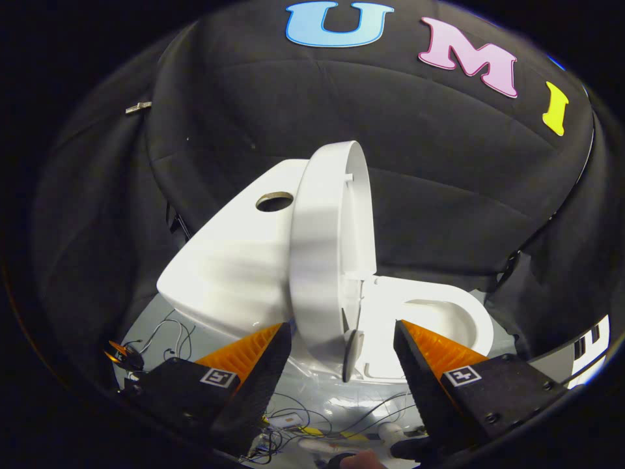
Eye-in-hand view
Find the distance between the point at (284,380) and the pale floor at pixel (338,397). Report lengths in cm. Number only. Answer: 19.8
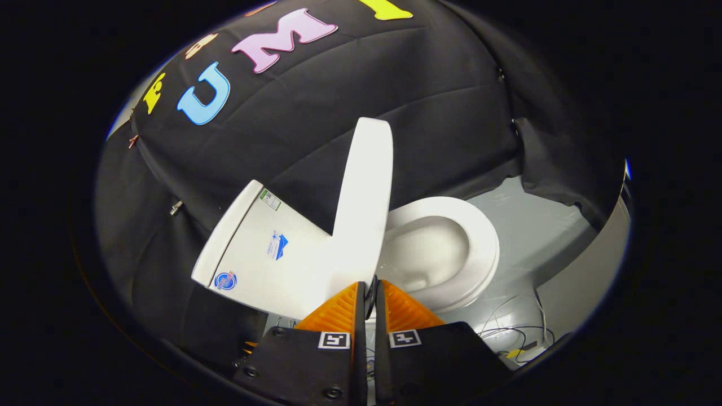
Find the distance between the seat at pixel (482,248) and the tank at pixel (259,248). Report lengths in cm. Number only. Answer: 48.7
